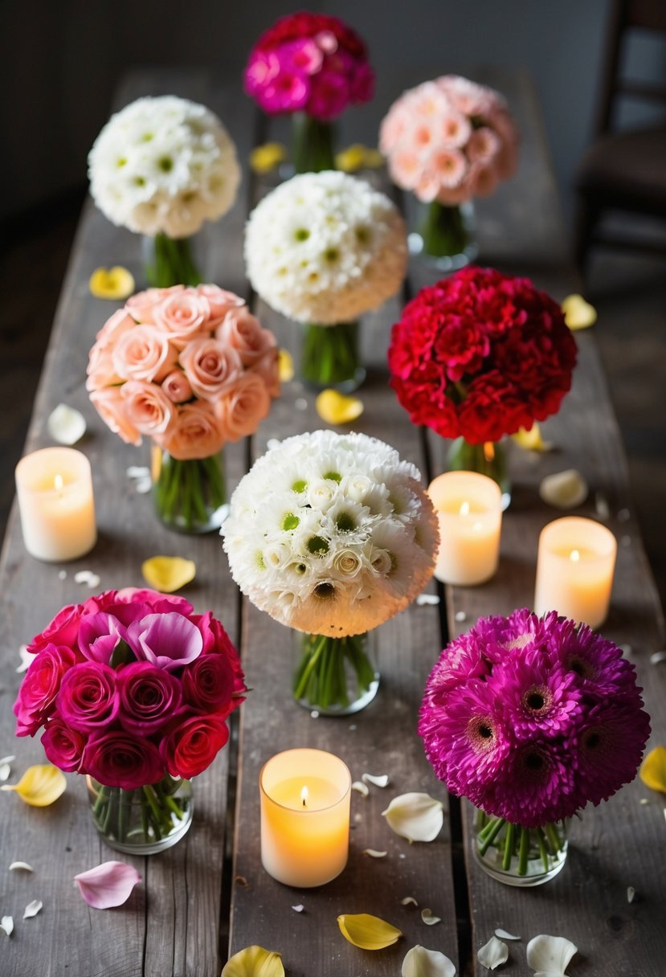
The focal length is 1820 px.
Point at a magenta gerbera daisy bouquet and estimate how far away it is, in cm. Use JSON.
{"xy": [533, 733], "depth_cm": 133.6}
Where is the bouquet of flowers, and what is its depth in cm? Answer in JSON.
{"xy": [331, 550], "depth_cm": 143.8}
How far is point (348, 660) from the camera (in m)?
1.622
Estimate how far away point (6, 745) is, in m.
1.593
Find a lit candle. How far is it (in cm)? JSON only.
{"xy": [304, 817], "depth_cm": 141.7}
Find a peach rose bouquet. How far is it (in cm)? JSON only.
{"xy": [184, 389], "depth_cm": 166.8}
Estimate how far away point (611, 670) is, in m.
1.376
